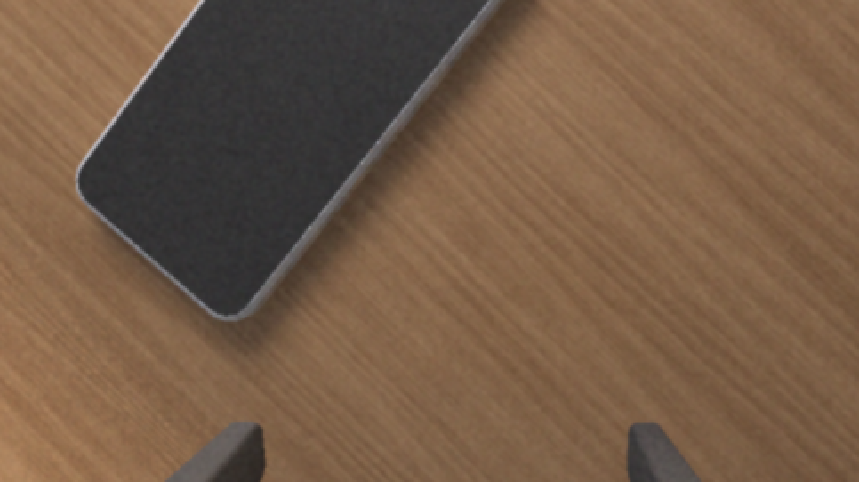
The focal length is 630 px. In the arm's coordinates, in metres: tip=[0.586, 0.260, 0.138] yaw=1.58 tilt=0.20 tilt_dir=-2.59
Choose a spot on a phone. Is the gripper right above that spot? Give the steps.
Phone: at (301, 64)
Spot straight below the gripper: (495, 348)
Error right in the image ≈ -0.062 m
Error up in the image ≈ 0.092 m
Image right, in the arm's axes = (cos(yaw), sin(yaw)) = (cos(1.58), sin(1.58)) = (-0.009, 1.000)
Image up, in the arm's axes = (-sin(yaw), cos(yaw)) = (-1.000, -0.009)
Move = error right × image right + error up × image up = -0.062 × (-0.009, 1.000) + 0.092 × (-1.000, -0.009) = (-0.091, -0.063) m
Goal = tip + move = (0.586, 0.260) + (-0.091, -0.063) = (0.495, 0.197) m
Length of the move = √((-0.091)² + (-0.063)²) = 0.111 m
Lined up (within 0.02 m)? 0.111 ≥ 0.02, so no
